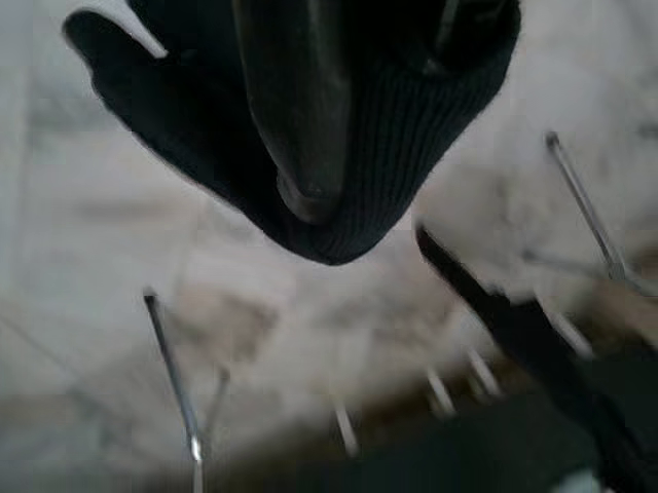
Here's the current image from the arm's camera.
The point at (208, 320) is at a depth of 1.016 m.
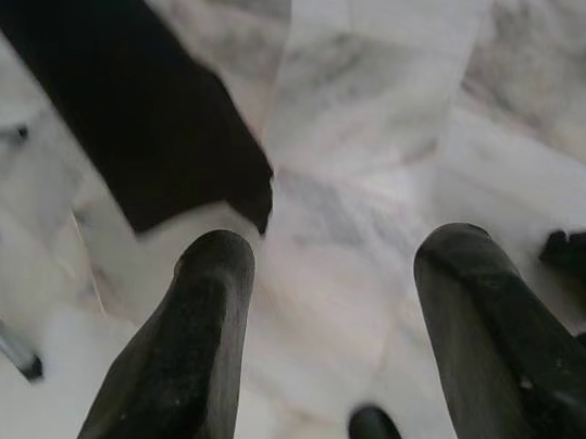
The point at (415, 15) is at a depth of 0.815 m.
